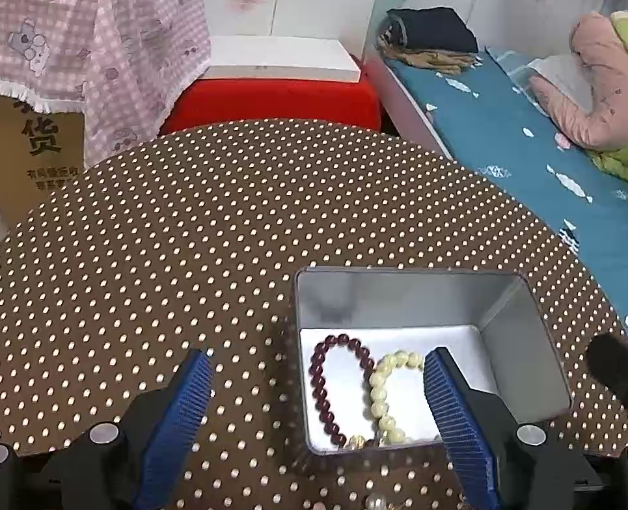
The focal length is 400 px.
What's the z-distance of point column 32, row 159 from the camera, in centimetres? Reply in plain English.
The camera sees point column 32, row 159 at a depth of 79.9 centimetres.

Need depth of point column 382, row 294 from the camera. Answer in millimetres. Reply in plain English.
From the viewpoint of this photo, point column 382, row 294 is 230 millimetres away.

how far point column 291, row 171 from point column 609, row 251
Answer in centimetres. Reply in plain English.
The distance from point column 291, row 171 to point column 609, row 251 is 90.5 centimetres.

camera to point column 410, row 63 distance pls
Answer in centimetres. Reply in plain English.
Point column 410, row 63 lies at roughly 127.0 centimetres from the camera.

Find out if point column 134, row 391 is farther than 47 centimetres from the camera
no

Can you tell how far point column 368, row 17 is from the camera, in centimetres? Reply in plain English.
From where the picture was taken, point column 368, row 17 is about 139.3 centimetres away.

